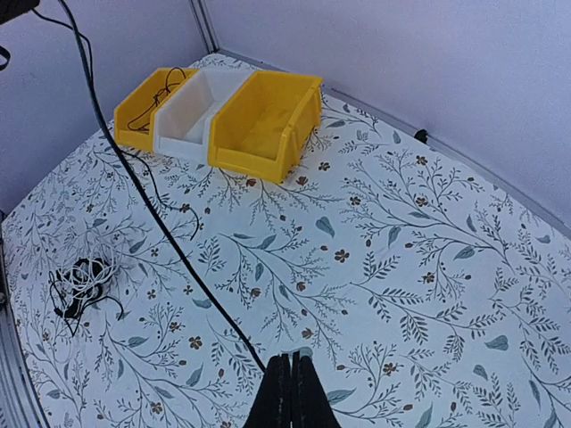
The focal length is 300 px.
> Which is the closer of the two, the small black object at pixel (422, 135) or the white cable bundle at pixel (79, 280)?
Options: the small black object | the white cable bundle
the white cable bundle
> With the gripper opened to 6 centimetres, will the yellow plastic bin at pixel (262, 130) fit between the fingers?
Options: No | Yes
No
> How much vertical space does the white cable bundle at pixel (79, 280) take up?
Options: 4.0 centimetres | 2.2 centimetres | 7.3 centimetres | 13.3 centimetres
4.0 centimetres
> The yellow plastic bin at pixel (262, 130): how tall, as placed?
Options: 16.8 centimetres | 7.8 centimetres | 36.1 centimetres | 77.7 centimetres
7.8 centimetres
